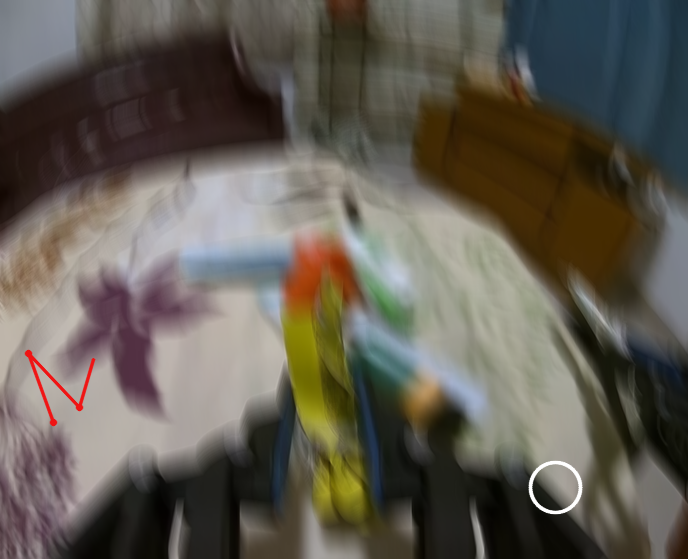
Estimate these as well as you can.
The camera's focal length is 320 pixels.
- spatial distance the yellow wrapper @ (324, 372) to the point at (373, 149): 231.9 cm
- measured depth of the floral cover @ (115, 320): 17.6 cm
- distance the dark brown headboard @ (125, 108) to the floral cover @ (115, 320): 205.6 cm
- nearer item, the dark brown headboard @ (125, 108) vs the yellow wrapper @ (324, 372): the yellow wrapper
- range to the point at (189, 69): 156.4 cm
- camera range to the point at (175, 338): 17.2 cm
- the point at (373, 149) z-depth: 218.7 cm
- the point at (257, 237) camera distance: 25.6 cm
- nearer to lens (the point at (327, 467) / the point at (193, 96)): the point at (327, 467)
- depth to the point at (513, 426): 14.4 cm
